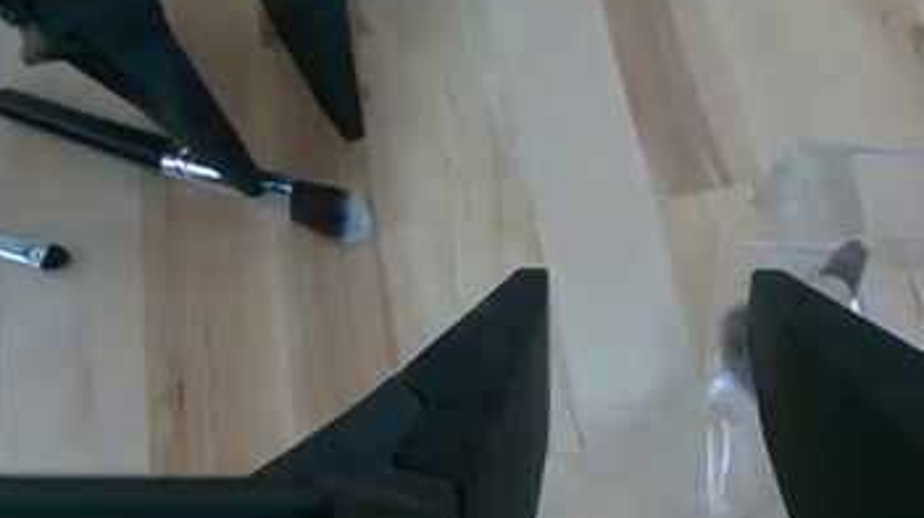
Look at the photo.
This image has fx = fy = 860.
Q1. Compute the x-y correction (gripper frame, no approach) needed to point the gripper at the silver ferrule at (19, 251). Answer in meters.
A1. 0.189 m left and 0.072 m down

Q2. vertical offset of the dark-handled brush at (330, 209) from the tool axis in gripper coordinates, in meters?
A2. 0.065 m down

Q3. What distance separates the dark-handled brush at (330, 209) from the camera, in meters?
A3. About 0.291 m

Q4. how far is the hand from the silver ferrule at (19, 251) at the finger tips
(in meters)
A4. About 0.253 m

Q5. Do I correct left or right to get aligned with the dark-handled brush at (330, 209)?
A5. Left

